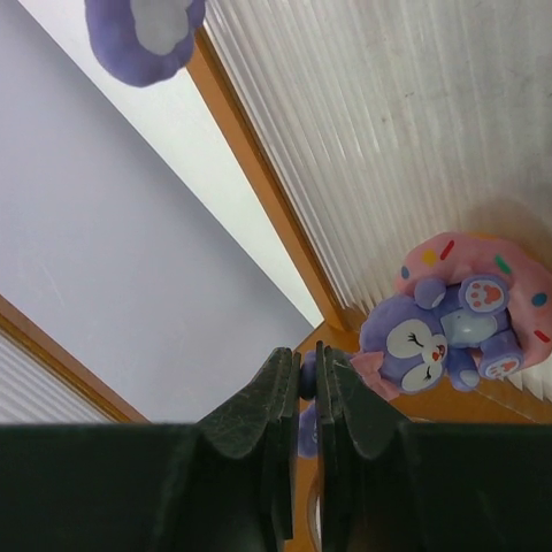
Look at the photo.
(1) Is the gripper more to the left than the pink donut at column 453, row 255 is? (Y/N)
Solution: Y.
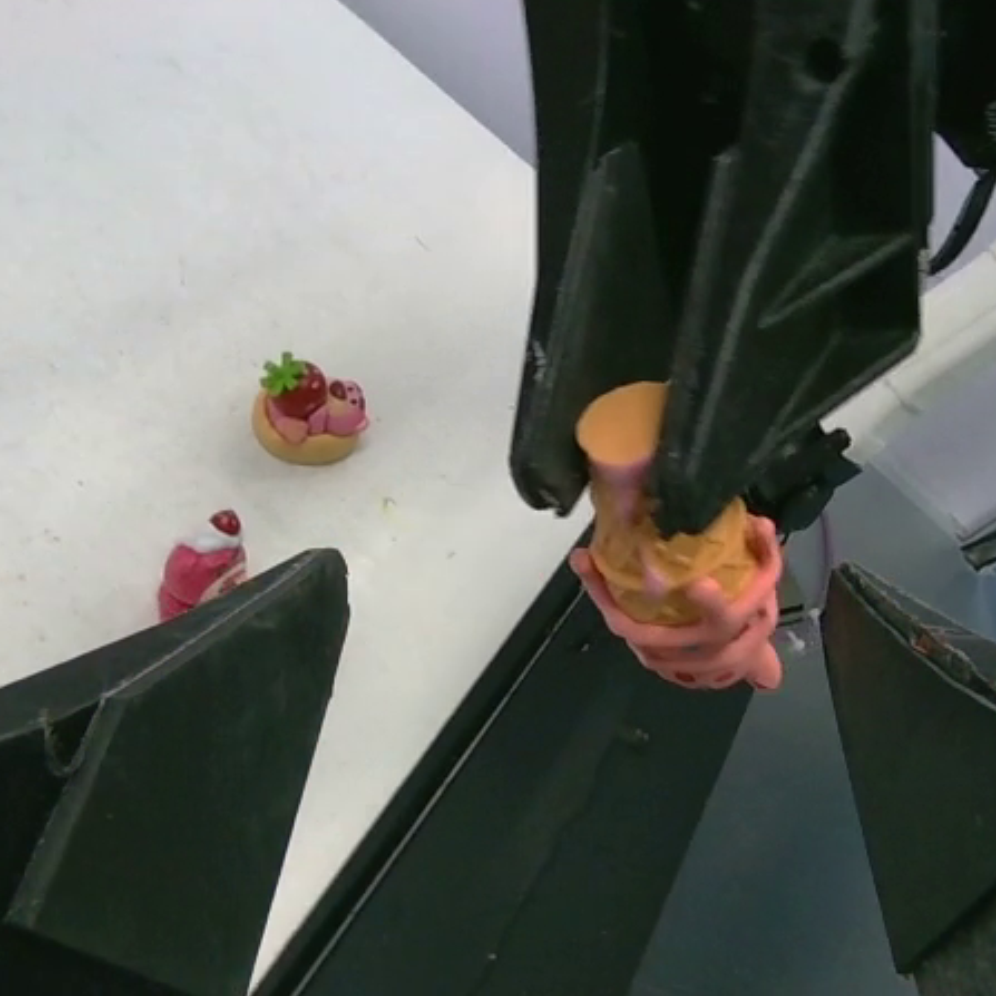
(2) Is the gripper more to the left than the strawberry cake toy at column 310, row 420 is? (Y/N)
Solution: N.
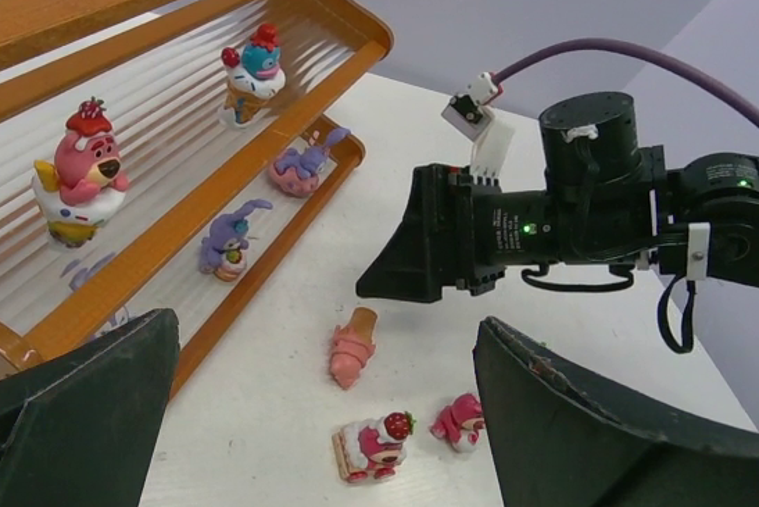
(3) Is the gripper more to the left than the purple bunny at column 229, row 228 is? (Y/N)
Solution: N.
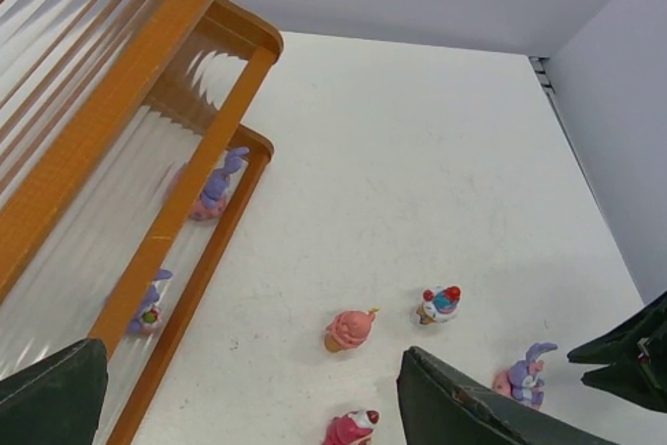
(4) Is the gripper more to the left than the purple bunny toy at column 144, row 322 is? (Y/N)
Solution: N.
